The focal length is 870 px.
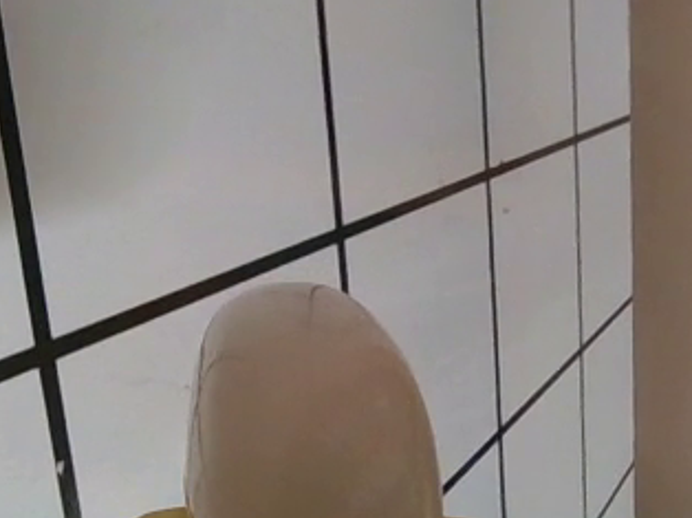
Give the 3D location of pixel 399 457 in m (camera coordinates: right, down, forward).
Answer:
(0.004, 0.016, 0.072)

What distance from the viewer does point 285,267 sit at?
21.6 cm

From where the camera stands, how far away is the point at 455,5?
0.289m

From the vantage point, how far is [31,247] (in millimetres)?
151

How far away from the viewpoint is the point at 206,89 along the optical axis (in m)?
0.187

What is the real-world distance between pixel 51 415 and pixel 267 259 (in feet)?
0.228

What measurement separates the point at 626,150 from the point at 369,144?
268mm

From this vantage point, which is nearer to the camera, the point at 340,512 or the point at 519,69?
the point at 340,512

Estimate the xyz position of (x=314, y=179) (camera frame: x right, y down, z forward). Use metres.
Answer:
(-0.008, -0.020, 0.224)

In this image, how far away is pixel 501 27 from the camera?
32.3 cm

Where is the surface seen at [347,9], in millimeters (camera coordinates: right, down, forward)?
(0, -67, 233)

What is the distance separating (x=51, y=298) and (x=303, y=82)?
0.300 ft

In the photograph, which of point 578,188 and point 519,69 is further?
point 578,188

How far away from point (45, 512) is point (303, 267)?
0.298 ft

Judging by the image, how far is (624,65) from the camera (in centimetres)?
46.4

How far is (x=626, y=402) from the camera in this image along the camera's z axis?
0.498m

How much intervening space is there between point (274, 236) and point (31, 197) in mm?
72

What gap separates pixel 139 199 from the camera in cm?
17.2

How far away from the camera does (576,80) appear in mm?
396

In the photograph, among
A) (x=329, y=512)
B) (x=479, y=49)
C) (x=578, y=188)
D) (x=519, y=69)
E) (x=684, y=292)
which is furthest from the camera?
(x=684, y=292)

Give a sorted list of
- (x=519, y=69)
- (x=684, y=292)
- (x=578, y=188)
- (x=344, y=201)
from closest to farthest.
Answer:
1. (x=344, y=201)
2. (x=519, y=69)
3. (x=578, y=188)
4. (x=684, y=292)

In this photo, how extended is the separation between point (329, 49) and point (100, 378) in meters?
0.108

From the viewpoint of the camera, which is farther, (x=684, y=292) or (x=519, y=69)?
(x=684, y=292)
